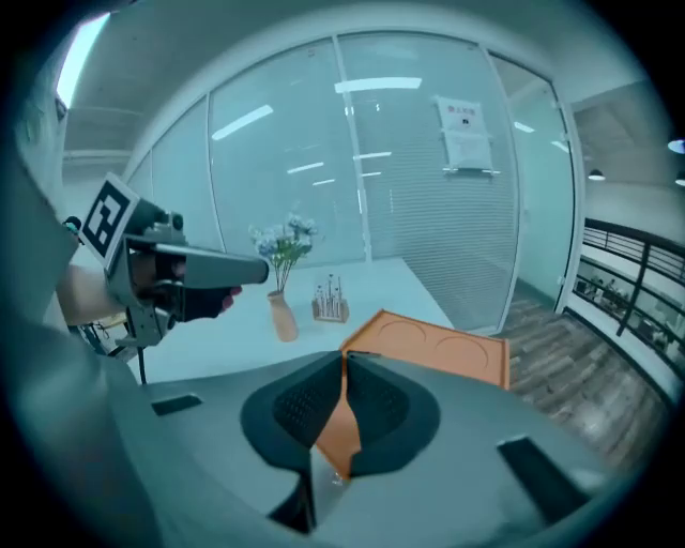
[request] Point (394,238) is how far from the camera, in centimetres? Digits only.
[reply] 95.2
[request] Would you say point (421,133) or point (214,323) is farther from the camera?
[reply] point (421,133)
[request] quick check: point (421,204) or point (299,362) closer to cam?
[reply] point (299,362)
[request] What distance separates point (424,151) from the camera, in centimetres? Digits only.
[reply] 75.2
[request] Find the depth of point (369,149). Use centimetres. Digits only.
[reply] 79.7
